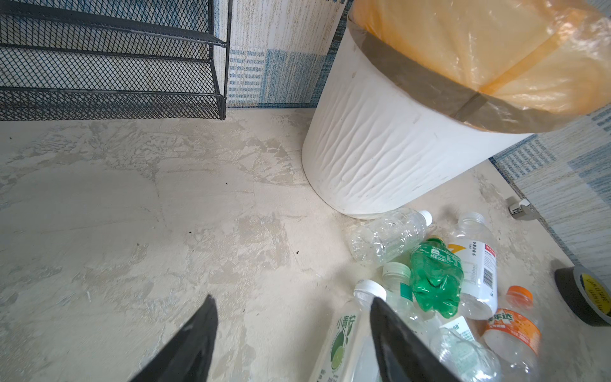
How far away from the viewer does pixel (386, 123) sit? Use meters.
approx. 0.228 meters

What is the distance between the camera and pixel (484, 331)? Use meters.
approx. 0.355 meters

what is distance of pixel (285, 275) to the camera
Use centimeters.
approx. 30.6 centimeters

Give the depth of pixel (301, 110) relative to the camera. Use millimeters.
approx. 492 millimeters

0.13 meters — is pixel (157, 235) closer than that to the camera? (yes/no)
no

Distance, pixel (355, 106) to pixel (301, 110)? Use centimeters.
approx. 26.2 centimeters

